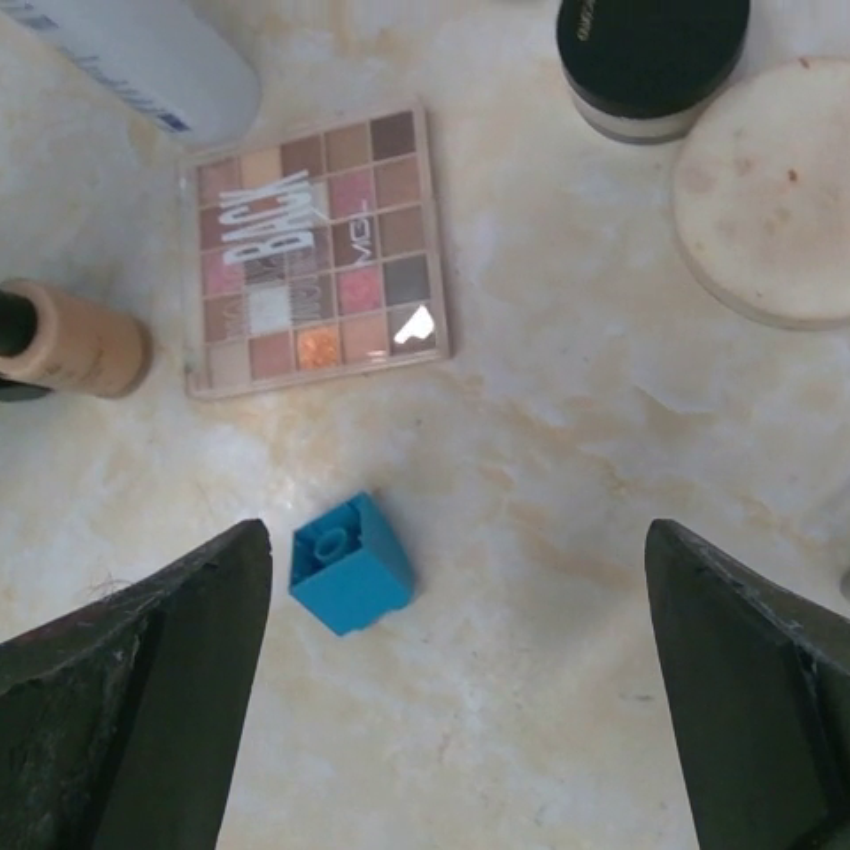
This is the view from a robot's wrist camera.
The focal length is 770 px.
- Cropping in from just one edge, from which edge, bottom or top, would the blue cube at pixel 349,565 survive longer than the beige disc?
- top
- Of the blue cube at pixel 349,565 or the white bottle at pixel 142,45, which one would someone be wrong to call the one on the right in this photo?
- the white bottle
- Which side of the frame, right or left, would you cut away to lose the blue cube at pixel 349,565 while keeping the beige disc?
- left
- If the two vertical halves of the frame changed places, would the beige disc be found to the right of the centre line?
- no
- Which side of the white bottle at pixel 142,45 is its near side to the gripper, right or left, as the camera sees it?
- right
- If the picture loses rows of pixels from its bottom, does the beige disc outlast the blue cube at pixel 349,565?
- yes
